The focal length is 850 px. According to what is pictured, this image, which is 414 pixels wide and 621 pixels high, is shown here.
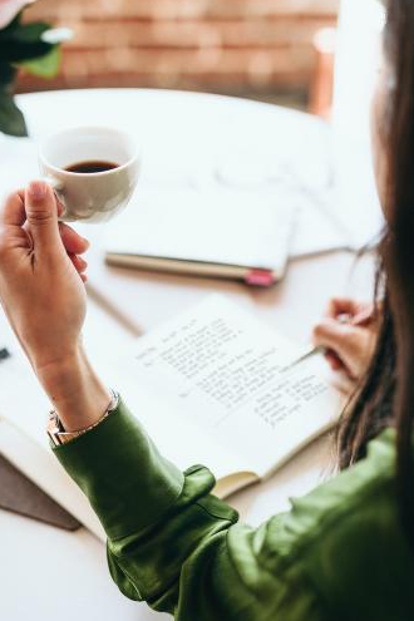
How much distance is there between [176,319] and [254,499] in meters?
0.28

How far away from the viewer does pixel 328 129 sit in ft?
5.05

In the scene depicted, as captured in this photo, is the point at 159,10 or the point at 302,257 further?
the point at 159,10

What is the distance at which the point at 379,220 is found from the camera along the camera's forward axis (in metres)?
1.31

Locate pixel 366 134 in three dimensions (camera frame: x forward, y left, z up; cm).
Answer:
(157, -29, 32)

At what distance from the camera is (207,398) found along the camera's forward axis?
96 cm

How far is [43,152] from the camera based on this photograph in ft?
3.23

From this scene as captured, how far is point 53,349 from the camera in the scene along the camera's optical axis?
805 millimetres

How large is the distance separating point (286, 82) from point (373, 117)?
7.80 ft

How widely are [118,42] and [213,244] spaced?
5.99 ft

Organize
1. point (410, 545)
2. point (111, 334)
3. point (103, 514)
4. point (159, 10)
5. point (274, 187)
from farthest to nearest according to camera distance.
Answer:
1. point (159, 10)
2. point (274, 187)
3. point (111, 334)
4. point (103, 514)
5. point (410, 545)

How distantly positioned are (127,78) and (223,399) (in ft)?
7.08

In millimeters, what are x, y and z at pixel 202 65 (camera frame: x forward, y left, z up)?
(2880, 15, 832)

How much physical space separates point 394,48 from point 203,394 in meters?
0.50

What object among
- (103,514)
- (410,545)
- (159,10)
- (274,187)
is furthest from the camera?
(159,10)

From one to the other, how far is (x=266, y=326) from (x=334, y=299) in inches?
3.6

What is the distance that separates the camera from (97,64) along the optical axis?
2862 mm

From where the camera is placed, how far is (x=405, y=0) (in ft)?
1.79

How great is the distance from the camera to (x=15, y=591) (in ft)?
2.58

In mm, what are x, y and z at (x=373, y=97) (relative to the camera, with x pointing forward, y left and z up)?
(652, -127, 163)

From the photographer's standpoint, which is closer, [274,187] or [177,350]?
[177,350]

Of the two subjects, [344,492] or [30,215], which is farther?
[30,215]

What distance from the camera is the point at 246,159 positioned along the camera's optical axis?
143 centimetres
